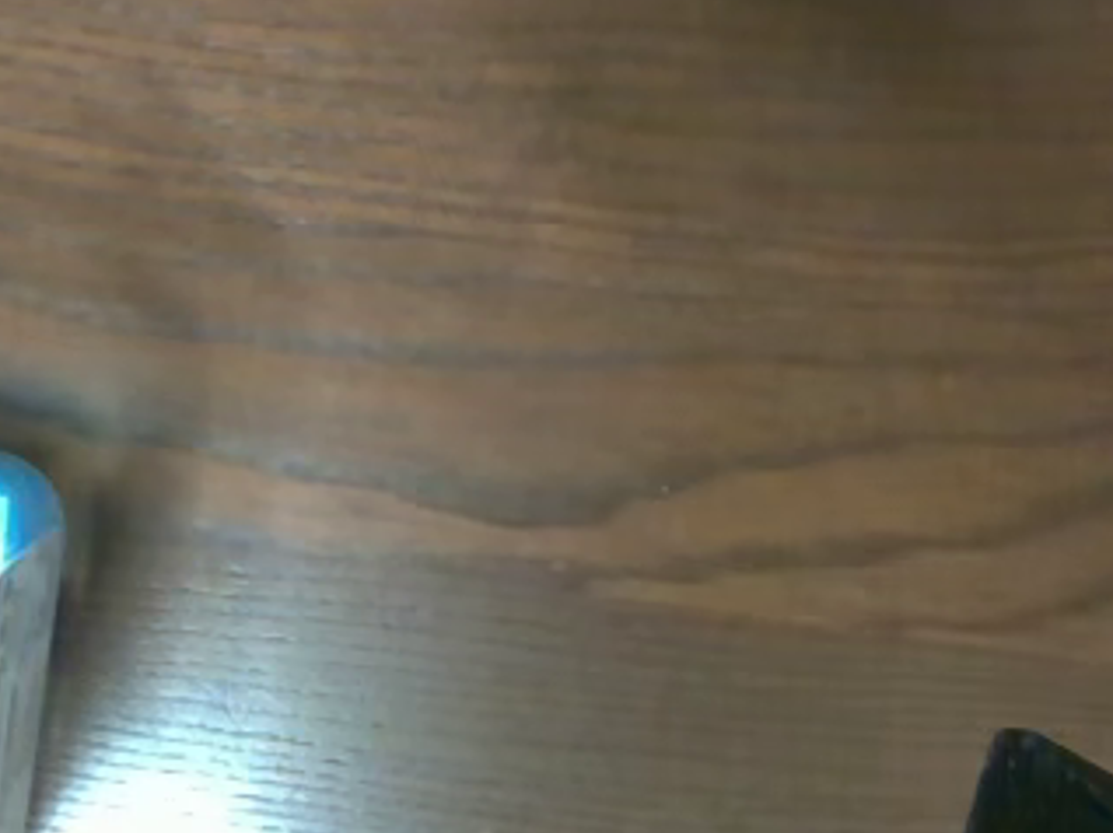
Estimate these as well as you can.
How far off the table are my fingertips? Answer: Roughly 173 millimetres.
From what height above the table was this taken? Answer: Roughly 265 millimetres.
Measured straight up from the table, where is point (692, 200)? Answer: Roughly 0 millimetres.
